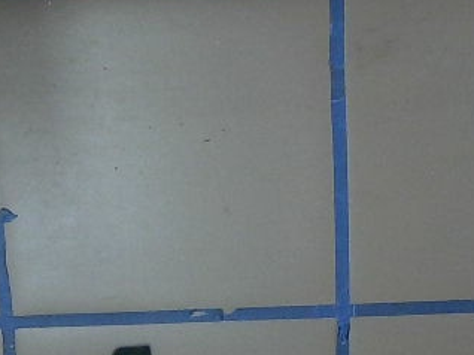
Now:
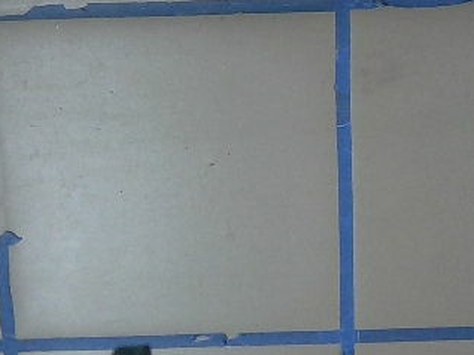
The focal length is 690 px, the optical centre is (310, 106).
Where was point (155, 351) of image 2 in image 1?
[153, 332]
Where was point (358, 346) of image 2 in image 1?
[354, 320]
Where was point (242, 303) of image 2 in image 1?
[238, 278]
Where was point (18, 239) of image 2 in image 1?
[14, 216]
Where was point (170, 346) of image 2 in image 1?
[168, 322]
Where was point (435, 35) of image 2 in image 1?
[431, 9]
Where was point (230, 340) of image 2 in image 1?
[227, 315]
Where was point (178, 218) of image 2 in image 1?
[173, 194]
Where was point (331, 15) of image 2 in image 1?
out of view
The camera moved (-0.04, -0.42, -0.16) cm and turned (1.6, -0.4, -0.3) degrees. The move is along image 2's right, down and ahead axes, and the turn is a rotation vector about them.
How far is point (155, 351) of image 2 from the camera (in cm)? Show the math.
Match in image 1: (153, 332)
Lens distortion: small
With the camera's turn undone = (153, 332) rotated by (-1.6, 0.4, 0.3) degrees = (155, 352)
Shift in y = 352 - 351 = 1 px, too small to triangulate
Depth ≈ 50.7 cm
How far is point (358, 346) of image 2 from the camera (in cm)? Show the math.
Match in image 1: (354, 320)
Lens distortion: small
With the camera's turn undone = (354, 320) rotated by (-1.6, 0.4, 0.3) degrees = (358, 342)
Shift in y = 342 - 346 = -4 px, too small to triangulate
Depth ≈ 50.7 cm
